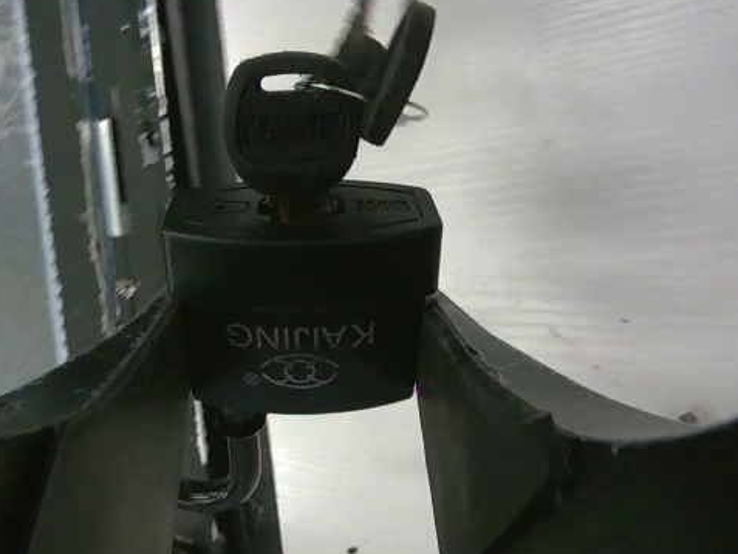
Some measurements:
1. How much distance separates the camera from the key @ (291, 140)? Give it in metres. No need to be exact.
0.12 metres
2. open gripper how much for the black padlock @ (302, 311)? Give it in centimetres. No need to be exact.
5 centimetres
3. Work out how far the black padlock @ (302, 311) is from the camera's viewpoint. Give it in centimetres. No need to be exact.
12 centimetres
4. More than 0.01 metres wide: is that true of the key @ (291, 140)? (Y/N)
Y
